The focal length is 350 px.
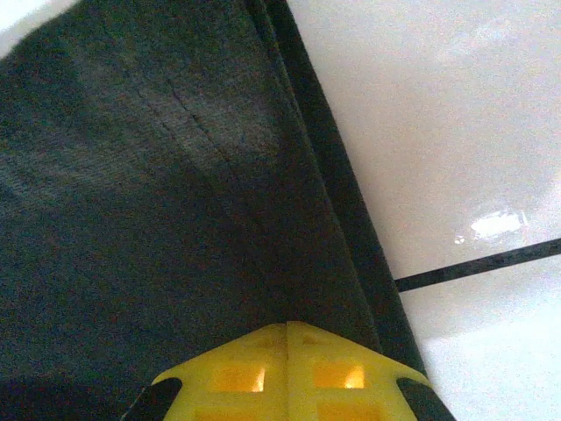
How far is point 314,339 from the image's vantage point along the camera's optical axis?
0.079 metres

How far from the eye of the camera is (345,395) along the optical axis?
0.058 m

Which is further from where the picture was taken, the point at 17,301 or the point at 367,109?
the point at 17,301

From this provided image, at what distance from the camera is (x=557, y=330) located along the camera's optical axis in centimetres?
8.3

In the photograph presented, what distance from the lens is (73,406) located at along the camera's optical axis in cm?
11.5

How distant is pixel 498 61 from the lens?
6.5 centimetres

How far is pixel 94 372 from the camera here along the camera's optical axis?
108mm

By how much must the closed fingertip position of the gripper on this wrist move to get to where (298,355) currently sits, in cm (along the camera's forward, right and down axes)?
(-2.2, 0.2, -0.5)

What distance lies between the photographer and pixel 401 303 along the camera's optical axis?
87mm

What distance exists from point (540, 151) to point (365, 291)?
0.047 metres

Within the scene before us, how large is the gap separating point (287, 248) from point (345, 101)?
1.40 inches

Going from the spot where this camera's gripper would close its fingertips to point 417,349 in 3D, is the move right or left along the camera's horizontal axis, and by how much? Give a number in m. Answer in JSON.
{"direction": "right", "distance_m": 0.034}

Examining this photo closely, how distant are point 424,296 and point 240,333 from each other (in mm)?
49

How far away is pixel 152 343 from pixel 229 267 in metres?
0.037

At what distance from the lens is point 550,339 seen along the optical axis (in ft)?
0.278

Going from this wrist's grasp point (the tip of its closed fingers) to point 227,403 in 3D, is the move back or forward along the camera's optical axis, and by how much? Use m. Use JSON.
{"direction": "back", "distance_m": 0.036}

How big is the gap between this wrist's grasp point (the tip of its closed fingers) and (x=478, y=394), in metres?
0.055

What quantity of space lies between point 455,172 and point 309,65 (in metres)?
0.038

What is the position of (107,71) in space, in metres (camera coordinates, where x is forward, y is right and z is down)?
(0.078, -0.039, -0.032)

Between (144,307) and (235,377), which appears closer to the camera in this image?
(235,377)

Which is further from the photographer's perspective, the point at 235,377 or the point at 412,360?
the point at 412,360

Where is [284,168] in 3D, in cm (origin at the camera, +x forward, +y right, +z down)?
(7.7, 0.1, -1.0)

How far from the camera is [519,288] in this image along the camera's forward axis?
0.266 feet

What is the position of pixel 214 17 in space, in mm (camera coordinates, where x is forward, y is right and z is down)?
(70, -13, -40)
